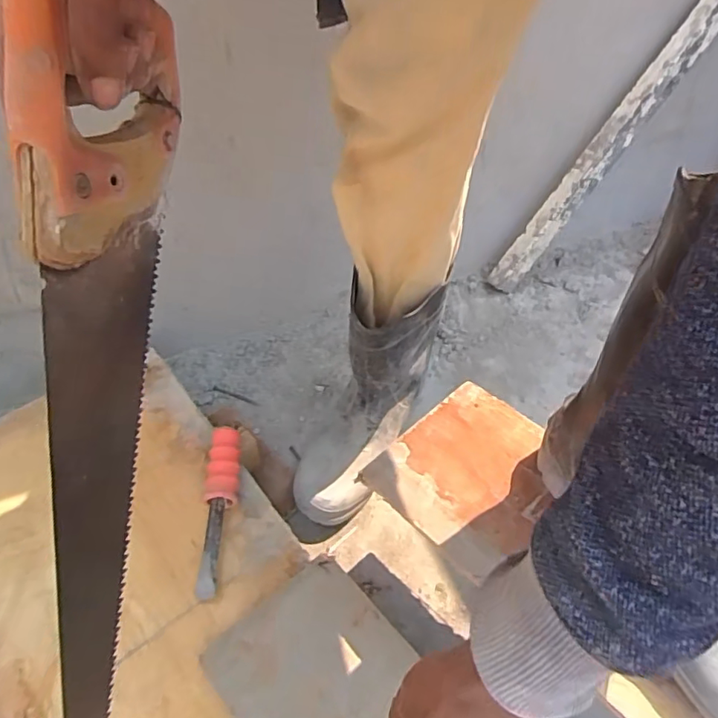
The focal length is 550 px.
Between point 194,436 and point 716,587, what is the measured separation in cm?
56.0

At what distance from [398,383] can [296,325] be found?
27.2 cm

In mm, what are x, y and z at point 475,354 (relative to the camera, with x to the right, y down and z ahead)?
(179, -7, 845)

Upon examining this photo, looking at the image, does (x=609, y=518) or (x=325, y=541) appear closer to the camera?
(x=609, y=518)

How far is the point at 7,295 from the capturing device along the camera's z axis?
65.3 cm

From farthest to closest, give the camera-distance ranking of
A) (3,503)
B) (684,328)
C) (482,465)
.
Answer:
1. (3,503)
2. (482,465)
3. (684,328)

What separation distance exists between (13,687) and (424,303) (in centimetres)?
50.4

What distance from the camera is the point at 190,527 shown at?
0.571 meters

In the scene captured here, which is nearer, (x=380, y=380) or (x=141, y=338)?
(x=141, y=338)

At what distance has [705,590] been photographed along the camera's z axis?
0.585 feet

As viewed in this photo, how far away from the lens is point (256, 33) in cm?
58.0

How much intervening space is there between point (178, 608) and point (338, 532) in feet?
0.648

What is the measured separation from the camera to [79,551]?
319 mm

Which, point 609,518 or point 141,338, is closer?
point 609,518

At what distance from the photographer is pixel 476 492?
0.458 m

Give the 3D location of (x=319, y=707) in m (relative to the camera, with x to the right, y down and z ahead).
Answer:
(-0.032, 0.291, 0.458)

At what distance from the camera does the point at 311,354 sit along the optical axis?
0.844 metres

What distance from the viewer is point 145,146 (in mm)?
319

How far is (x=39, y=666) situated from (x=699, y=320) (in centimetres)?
57.1

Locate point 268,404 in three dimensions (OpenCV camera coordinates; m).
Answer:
(-0.127, 0.065, 0.777)

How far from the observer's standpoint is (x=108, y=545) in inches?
13.55

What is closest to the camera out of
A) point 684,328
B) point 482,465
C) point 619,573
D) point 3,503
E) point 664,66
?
point 684,328

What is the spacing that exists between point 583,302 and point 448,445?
55.5 cm
